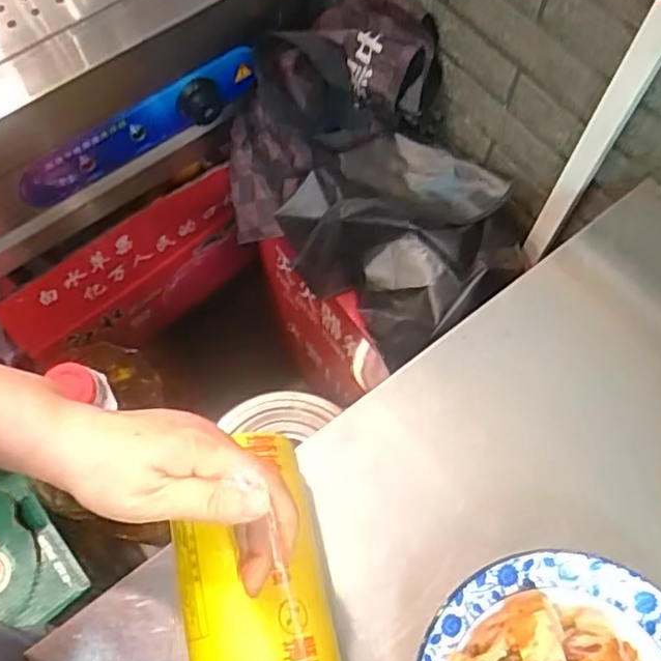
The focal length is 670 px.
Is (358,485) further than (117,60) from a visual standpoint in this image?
No

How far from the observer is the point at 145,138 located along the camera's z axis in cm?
75.8

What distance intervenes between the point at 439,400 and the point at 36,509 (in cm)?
69.3

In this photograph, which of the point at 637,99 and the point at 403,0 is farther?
the point at 403,0

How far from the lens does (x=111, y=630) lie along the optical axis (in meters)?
0.421

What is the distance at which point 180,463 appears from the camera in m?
0.309

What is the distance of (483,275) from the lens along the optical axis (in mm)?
631

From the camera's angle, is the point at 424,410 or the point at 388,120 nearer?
the point at 424,410

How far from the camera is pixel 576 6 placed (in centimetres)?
52.5

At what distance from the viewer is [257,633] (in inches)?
13.72

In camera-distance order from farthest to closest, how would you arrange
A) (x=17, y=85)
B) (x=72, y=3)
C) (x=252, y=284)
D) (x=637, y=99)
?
(x=252, y=284) → (x=72, y=3) → (x=17, y=85) → (x=637, y=99)

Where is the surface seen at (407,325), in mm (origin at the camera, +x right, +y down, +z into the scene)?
(77, -4, 684)

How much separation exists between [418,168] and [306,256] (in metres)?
0.144

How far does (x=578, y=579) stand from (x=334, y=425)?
0.182 meters

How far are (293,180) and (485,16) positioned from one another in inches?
9.63

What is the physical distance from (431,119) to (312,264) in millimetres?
194

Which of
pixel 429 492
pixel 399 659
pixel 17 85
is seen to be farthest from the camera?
pixel 17 85

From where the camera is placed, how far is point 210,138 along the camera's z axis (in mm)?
837

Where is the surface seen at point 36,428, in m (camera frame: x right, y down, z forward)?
(-0.139, 0.046, 0.310)

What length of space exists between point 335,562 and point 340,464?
0.066 m

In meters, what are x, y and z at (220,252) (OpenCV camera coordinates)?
(-0.178, -0.126, 1.078)

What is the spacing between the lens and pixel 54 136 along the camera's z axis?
0.671 meters

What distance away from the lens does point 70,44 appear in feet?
2.020
